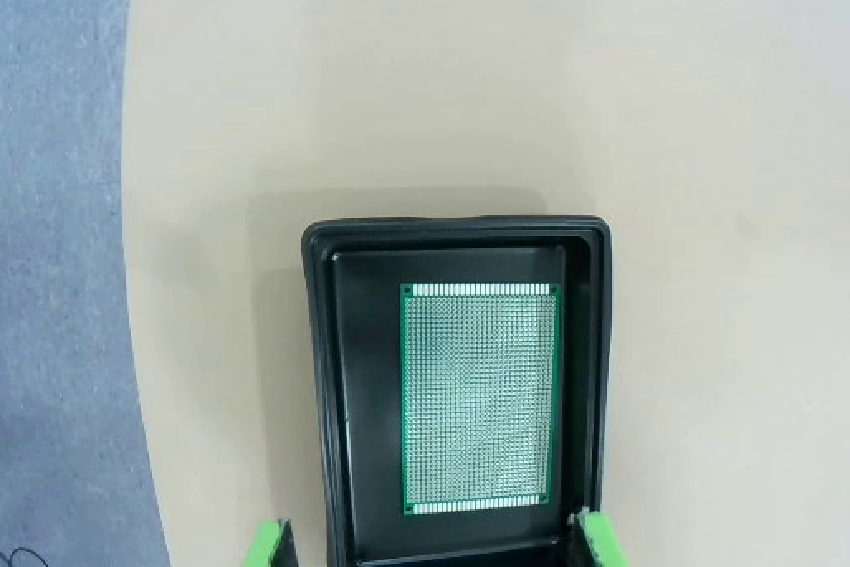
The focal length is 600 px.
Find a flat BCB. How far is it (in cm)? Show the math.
Pixel: (482, 397)
Edge pixels: (479, 285), (482, 510)
Span in pixels = √((482 - 479)² + (510 - 285)²) = 225 px
Physical span ≈ 11.9 cm
Distance = focal length × physical span / span in pixels = 600 × 11.9 / 225 = 31.7 cm
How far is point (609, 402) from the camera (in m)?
0.314
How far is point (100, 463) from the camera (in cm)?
113.0
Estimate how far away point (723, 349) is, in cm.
32.1
